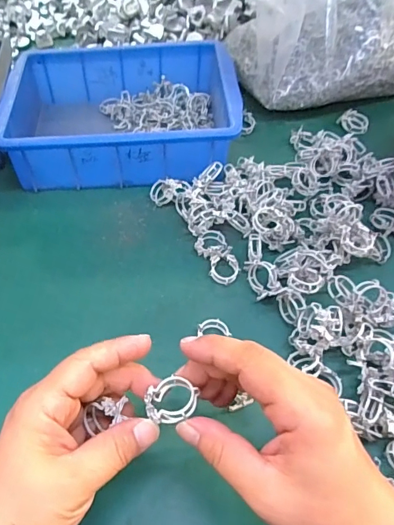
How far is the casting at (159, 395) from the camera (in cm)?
24.1
